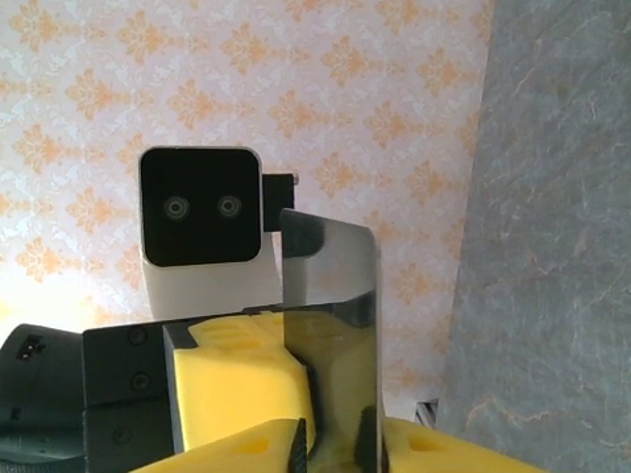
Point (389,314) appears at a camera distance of 70 centimetres.
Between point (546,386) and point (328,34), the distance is 46 centimetres.
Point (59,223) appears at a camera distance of 66 centimetres.
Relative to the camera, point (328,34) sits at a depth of 63 centimetres.
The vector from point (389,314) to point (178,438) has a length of 59 centimetres.
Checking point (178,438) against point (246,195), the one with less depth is point (178,438).
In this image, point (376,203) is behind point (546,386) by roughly 26 centimetres.
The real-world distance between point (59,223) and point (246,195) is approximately 56 centimetres.
